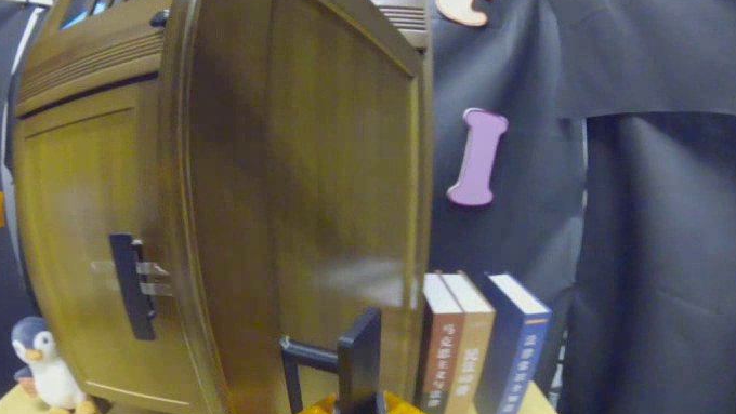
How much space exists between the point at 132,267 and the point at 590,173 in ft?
3.433

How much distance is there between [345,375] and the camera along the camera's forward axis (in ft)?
0.329

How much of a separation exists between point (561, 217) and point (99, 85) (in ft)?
3.744

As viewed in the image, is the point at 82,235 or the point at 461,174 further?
the point at 461,174

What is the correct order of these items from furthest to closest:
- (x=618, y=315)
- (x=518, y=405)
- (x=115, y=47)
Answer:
(x=618, y=315) > (x=518, y=405) > (x=115, y=47)

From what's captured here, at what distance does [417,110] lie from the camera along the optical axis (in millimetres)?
330

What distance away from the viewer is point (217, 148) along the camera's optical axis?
0.402 feet

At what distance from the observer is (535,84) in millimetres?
938

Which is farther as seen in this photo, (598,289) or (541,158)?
(541,158)

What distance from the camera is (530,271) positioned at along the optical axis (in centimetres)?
98.5

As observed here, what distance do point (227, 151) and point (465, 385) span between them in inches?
19.58

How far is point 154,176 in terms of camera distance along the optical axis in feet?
1.075

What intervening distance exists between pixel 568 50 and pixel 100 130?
1.165 metres

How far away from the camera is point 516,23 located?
0.927 meters

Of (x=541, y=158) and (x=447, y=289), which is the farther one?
(x=541, y=158)

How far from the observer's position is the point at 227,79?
12.1 cm

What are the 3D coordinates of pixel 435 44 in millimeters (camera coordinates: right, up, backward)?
(199, 555, -921)

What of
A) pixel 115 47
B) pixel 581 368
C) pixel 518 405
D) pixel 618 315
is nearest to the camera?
pixel 115 47

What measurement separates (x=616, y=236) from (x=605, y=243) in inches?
2.33

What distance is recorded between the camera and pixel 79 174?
0.319m

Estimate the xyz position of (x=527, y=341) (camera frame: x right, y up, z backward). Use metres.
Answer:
(0.219, -0.196, -0.401)

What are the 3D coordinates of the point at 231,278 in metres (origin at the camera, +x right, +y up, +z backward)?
(-0.057, -0.032, -0.132)

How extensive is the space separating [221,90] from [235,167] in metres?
0.036
